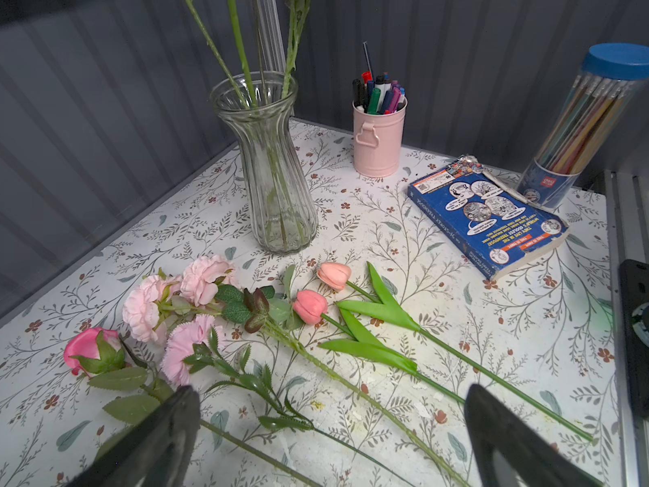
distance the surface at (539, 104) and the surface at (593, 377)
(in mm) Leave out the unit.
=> 415
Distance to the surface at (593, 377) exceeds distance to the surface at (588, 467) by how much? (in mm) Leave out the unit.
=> 44
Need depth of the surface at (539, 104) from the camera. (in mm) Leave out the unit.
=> 470
